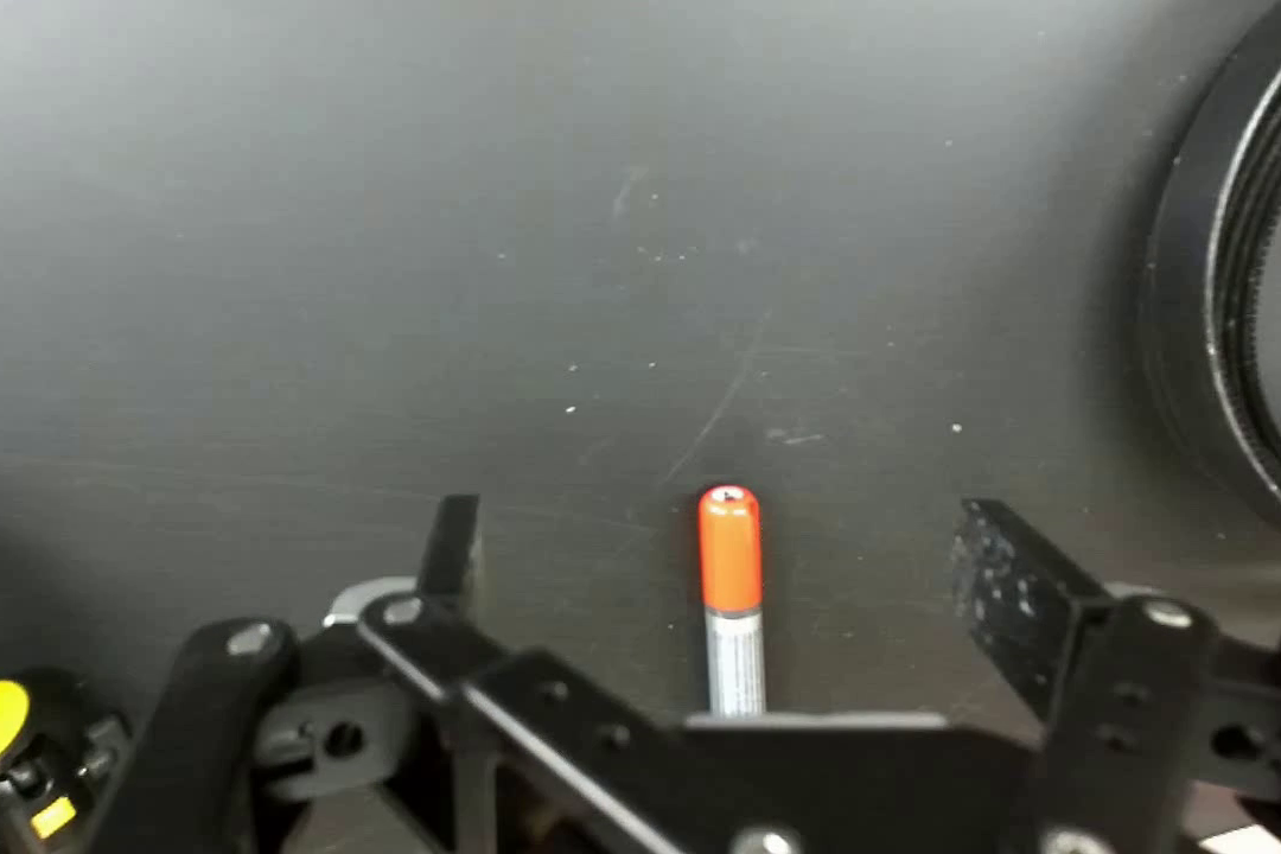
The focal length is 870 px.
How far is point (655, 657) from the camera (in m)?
0.301
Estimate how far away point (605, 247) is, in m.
0.254
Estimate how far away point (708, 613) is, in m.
0.279
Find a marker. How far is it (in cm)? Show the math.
Location: (732, 563)
Edge pixels: (702, 602), (761, 600)
Apparent size = sqrt((761 - 702)^2 + (602 - 600)^2) = 59 px
Physical size: about 1.8 cm
Distance = focal length * physical size / apparent size = 870 * 1.8 / 59 = 26.5 cm
